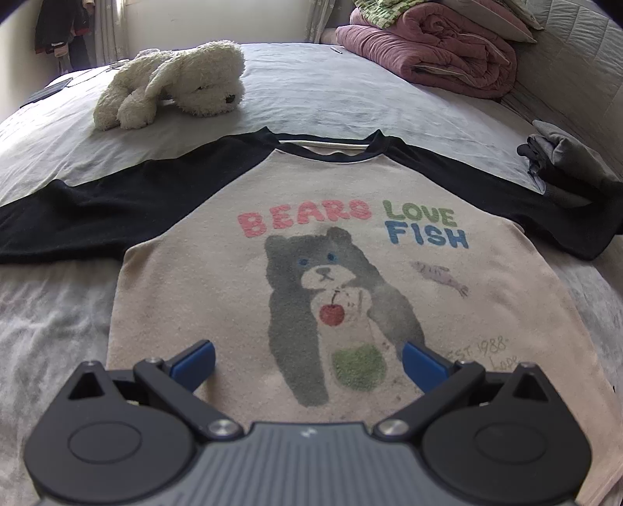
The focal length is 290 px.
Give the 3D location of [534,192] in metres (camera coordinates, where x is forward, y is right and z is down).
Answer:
(0.335, 0.349, -0.127)

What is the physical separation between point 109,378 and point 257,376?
0.087 metres

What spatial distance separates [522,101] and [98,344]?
1.257 meters

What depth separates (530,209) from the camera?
301mm

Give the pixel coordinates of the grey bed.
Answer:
(331, 97)

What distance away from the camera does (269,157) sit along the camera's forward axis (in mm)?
281

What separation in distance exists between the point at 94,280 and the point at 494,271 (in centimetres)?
32.4

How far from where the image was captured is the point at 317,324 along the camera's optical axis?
0.566 feet

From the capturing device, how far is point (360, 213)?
244 mm

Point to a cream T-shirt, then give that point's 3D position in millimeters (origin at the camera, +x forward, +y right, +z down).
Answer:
[218, 280], at (183, -58, 4)

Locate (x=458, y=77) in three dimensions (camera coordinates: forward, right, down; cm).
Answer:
(69.4, 49.1, -64.2)

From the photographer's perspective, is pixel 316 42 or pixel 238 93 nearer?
pixel 238 93

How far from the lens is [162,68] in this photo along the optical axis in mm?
301

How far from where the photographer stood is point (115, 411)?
0.185 ft

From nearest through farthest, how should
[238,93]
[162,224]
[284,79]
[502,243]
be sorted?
[162,224]
[502,243]
[238,93]
[284,79]

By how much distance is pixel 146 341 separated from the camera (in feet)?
0.493

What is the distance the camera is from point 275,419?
0.134 m

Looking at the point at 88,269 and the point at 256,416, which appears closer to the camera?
the point at 256,416

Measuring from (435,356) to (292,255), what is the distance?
123 mm

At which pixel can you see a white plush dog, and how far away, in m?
(175, 86), 0.329 m
